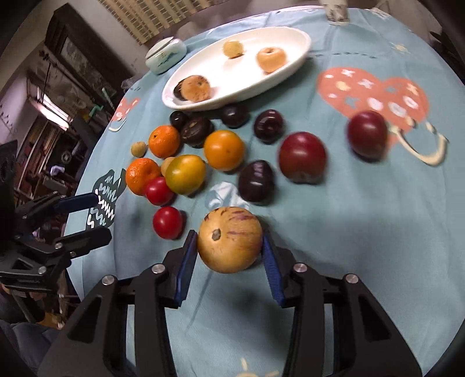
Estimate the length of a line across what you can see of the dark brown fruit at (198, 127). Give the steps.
Real span ≈ 3.8 cm
Edges: (187, 144), (206, 117)
Span in pixels = √((206 − 187)² + (144 − 117)²) = 33 px
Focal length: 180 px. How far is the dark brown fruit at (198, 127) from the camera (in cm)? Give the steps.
Distance from the camera = focal length × real span / span in pixels = 180 × 3.8 / 33 = 20.7 cm
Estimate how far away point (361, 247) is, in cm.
9.7
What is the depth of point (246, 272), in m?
0.127
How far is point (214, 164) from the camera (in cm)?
15.9
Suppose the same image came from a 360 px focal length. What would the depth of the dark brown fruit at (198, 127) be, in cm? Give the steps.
Distance from the camera = focal length × real span / span in pixels = 360 × 3.8 / 33 = 41.5 cm
